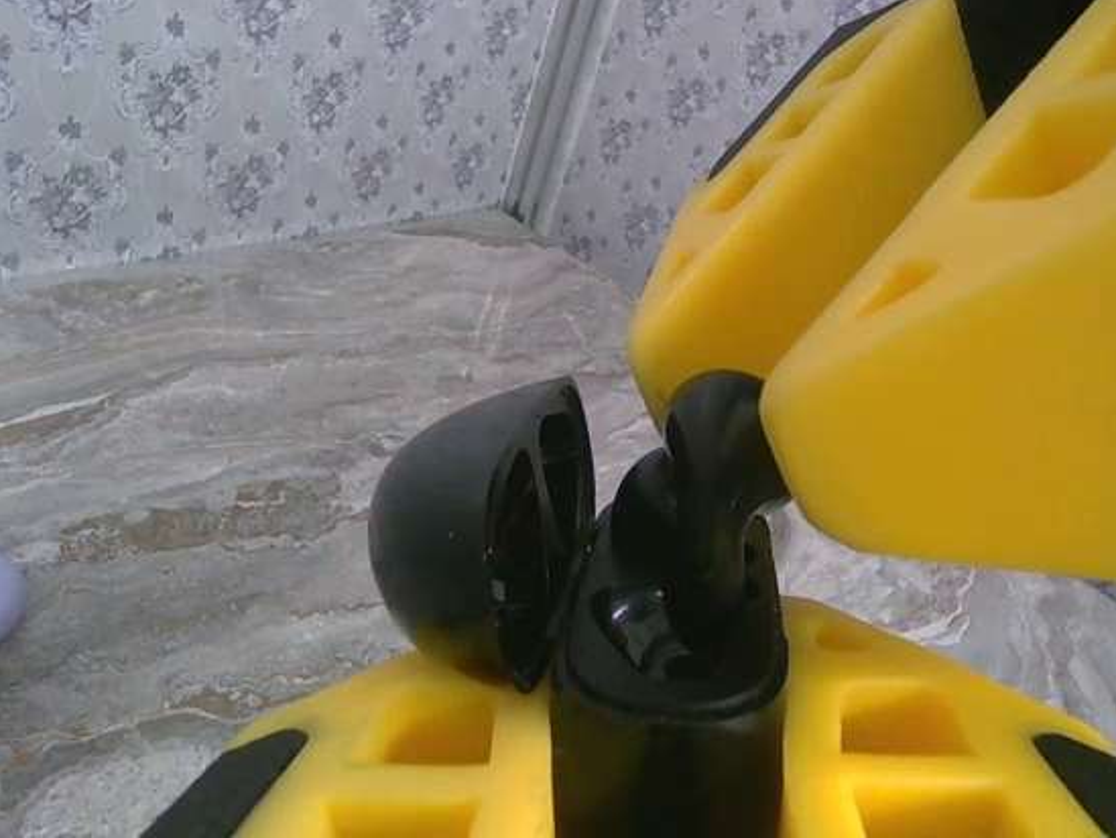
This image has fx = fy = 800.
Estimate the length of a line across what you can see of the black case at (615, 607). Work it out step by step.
True size ≈ 3.4 cm
Endpoints: (391, 610), (780, 605)
Size in pixels = √((780 - 391)² + (610 - 605)²) = 389 px
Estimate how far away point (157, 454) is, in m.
0.390
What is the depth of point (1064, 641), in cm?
51.5
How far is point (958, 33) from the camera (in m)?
0.102
